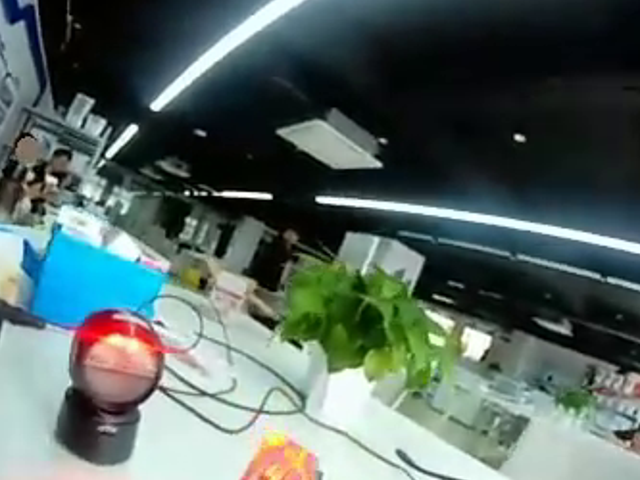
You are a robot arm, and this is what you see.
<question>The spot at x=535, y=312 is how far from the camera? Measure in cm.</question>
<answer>485.9 centimetres from the camera.</answer>
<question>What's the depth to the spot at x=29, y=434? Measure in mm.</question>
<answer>269 millimetres.</answer>
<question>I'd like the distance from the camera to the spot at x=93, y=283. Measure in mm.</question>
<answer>598 millimetres, roughly.</answer>
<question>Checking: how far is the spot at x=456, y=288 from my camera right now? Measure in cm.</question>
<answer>I'd estimate 531.2 centimetres.</answer>
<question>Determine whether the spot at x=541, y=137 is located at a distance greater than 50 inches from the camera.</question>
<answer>yes</answer>
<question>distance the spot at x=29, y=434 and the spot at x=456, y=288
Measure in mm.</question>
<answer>Looks like 5493 millimetres.</answer>
